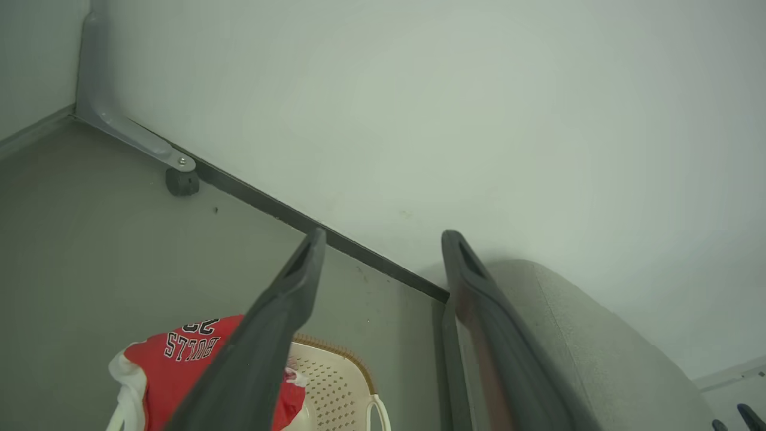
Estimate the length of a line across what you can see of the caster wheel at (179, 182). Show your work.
Physical size ≈ 6.0 cm
Edges: (166, 182), (198, 182)
Size in the image = 198 - 166 = 32 px
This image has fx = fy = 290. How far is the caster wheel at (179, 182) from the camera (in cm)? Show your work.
Distance = focal length * physical size / size in the image = 290 * 6.0 / 32 = 54.4 cm
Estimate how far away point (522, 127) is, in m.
0.535
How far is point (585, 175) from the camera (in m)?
0.595
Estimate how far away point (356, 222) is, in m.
0.703
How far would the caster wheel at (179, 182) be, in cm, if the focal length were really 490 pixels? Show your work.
Distance = focal length * physical size / size in the image = 490 * 6.0 / 32 = 91.9 cm
